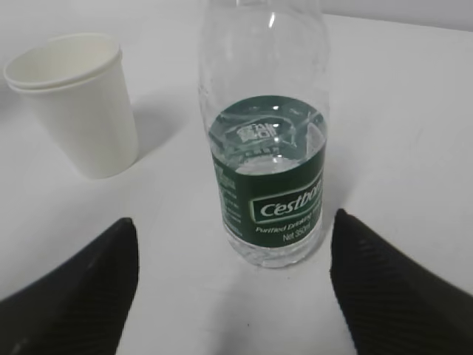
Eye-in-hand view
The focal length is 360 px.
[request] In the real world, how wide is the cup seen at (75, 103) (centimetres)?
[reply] 6.3 centimetres.
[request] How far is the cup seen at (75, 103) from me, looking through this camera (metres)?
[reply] 0.227 metres.
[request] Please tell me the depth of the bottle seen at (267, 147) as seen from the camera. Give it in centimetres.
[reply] 14.5 centimetres.
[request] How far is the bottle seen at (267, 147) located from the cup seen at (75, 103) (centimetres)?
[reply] 14.3 centimetres.
